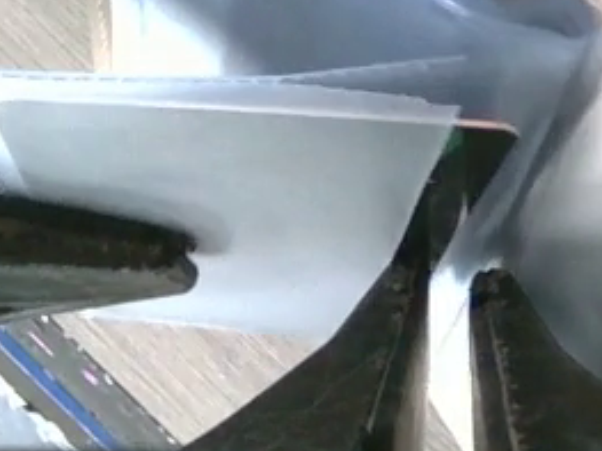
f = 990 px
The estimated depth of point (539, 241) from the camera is 13 cm.
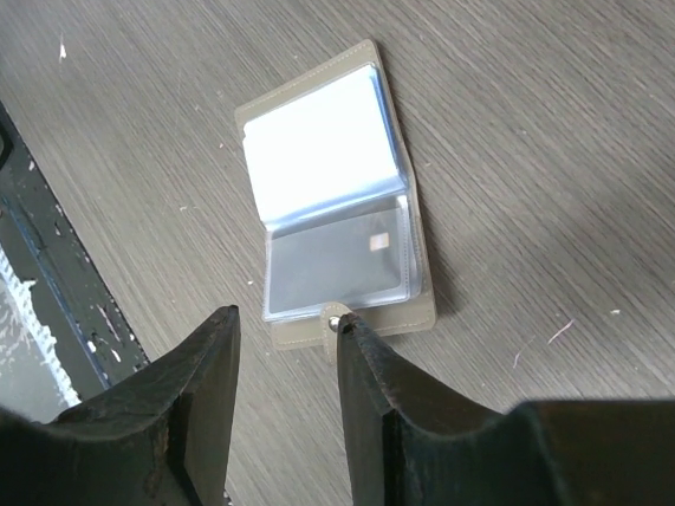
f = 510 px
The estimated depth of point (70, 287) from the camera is 45 cm.
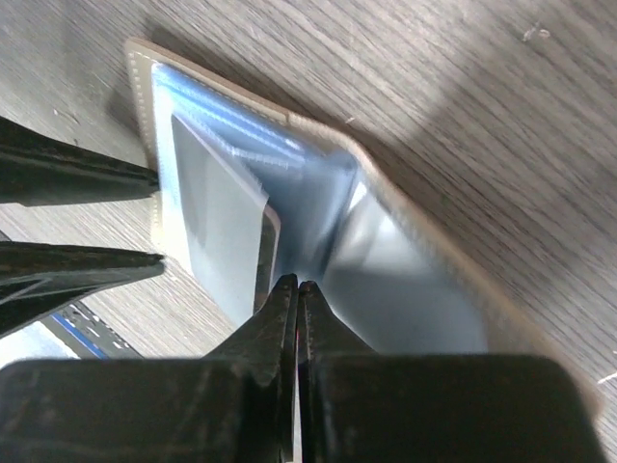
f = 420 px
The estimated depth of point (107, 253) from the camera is 14 cm.
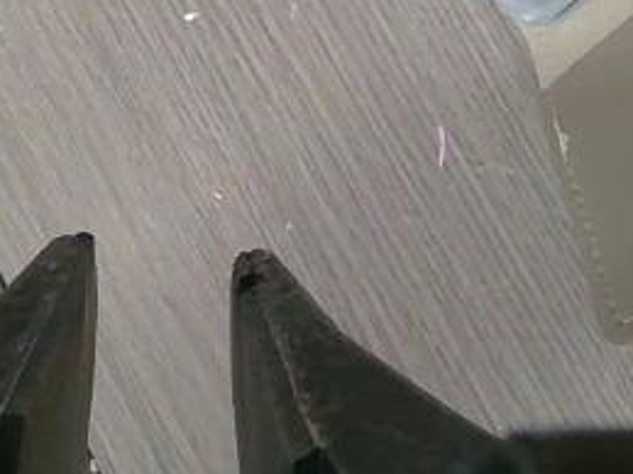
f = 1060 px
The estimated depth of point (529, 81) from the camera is 23 cm.
